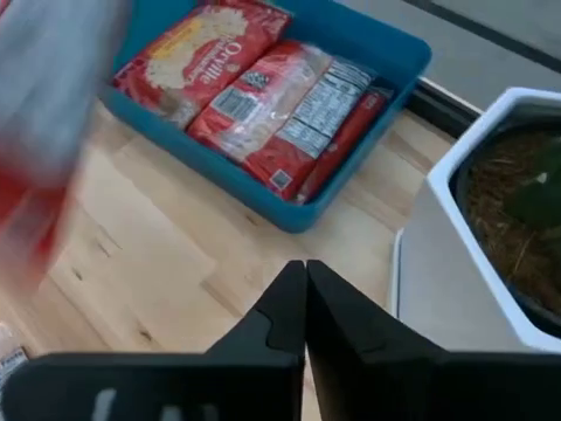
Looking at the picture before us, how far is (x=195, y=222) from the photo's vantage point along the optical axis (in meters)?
0.308

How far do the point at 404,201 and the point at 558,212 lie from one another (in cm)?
15.7

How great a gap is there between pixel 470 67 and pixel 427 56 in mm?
1479

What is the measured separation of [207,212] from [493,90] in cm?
155.3

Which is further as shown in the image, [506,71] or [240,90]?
[506,71]

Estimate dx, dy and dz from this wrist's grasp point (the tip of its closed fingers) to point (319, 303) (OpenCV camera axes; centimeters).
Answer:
(0.2, 0.0, -2.9)

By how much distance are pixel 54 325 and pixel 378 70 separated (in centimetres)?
34.3

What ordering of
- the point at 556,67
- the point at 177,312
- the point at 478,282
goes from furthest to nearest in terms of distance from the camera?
the point at 556,67
the point at 177,312
the point at 478,282

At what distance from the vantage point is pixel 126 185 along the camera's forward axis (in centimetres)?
32.5

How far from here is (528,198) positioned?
6.58 inches

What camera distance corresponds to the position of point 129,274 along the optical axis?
28.8 cm

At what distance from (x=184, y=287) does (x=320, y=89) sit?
0.198m

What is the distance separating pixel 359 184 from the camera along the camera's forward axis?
12.82 inches

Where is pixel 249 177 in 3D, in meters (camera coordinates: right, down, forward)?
(-0.023, -0.024, 0.272)

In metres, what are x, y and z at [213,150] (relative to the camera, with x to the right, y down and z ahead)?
(-0.051, -0.046, 0.286)

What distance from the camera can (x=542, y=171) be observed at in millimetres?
164

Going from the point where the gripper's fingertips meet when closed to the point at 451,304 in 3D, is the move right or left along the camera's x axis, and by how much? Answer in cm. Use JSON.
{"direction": "right", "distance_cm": 7.5}

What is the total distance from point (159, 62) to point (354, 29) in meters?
0.178

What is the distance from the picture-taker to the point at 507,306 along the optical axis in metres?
0.141

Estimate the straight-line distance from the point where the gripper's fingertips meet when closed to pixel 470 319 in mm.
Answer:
101

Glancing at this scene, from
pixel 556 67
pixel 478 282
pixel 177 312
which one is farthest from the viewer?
pixel 556 67

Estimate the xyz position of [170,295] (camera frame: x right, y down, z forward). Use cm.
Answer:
(-8.3, 6.4, 28.0)

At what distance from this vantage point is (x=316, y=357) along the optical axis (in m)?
0.086

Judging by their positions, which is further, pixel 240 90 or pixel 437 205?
pixel 240 90

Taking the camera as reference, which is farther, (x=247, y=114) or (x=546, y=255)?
(x=247, y=114)

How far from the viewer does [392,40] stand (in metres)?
0.327

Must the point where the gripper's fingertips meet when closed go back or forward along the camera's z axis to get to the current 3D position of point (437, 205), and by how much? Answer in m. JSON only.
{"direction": "forward", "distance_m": 0.058}
